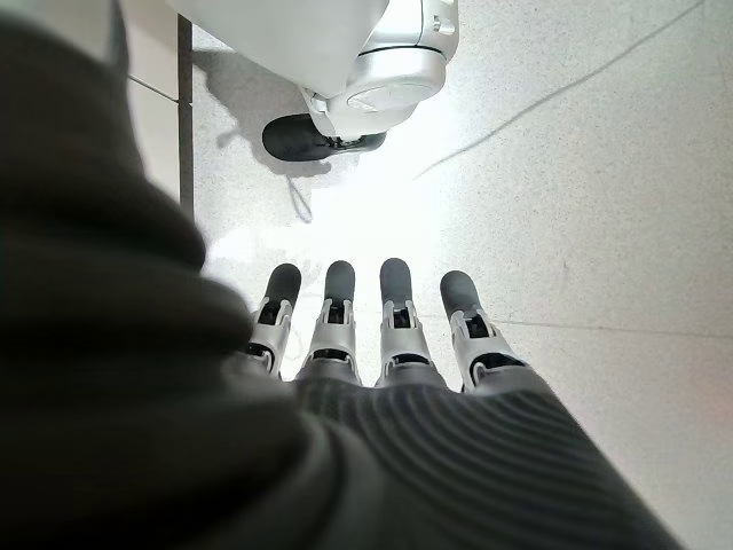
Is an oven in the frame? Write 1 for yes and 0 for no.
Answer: 0
The point at column 260, row 99 is how far from the camera (centimeters)? A rough figure will do.
Answer: 50 cm
Now find how far the point at column 711, row 164 is from the pale floor at column 594, row 206. Use centimeters. A rough figure will do.
Answer: 18 cm
